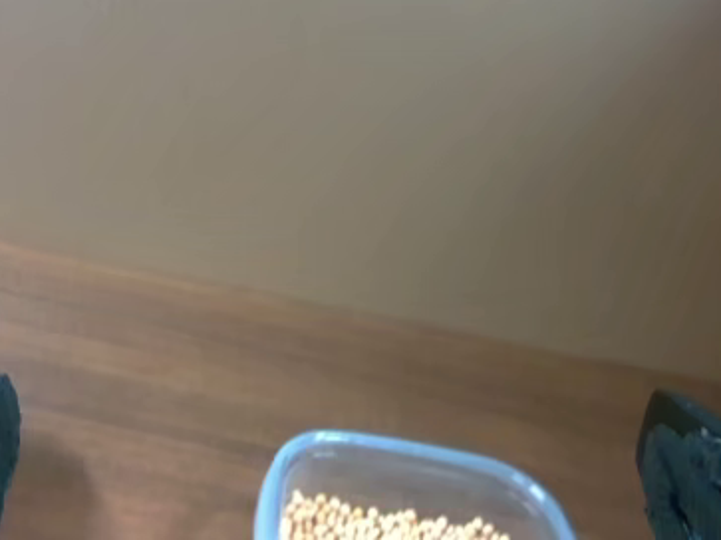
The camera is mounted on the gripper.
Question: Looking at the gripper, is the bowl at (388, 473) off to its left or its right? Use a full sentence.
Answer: Horizontally, the bowl at (388, 473) is offset from the gripper to the right.

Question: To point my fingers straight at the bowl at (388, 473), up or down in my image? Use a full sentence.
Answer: To point straight at the bowl at (388, 473), the robot's hand shifts in its camera picture down.

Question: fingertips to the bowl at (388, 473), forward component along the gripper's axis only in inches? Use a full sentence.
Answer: Counting only the direction the gripper points, the bowl at (388, 473) is ahead of the jaw tips by 7.6 inches.

